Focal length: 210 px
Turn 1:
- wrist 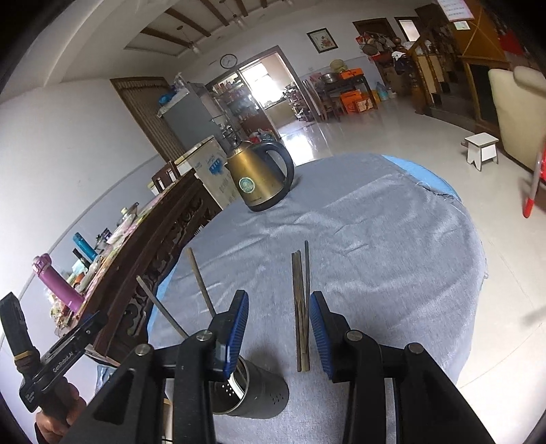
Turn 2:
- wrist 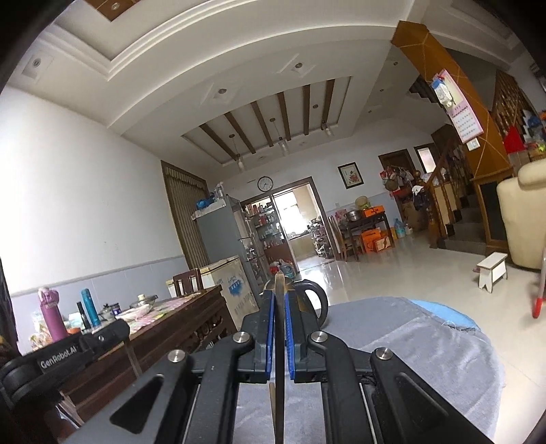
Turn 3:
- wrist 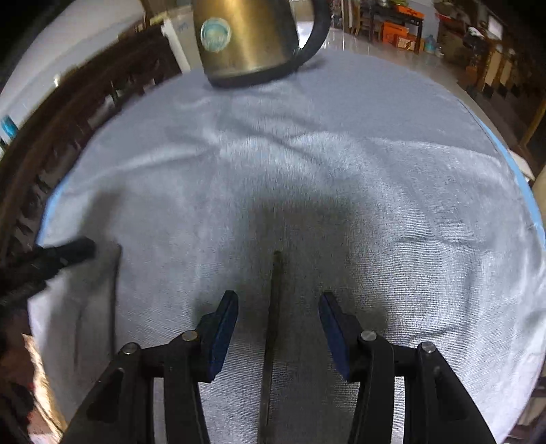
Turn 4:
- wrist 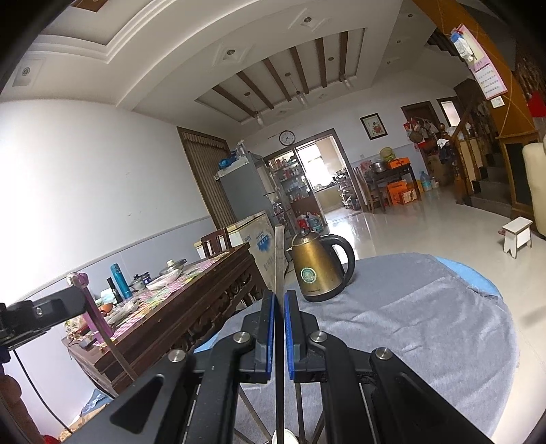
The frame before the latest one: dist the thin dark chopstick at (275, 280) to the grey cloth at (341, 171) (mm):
101
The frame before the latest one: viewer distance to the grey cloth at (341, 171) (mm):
158
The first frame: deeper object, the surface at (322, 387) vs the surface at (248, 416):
surface at (322, 387)
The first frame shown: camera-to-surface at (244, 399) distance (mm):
163
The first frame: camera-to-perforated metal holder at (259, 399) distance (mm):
180
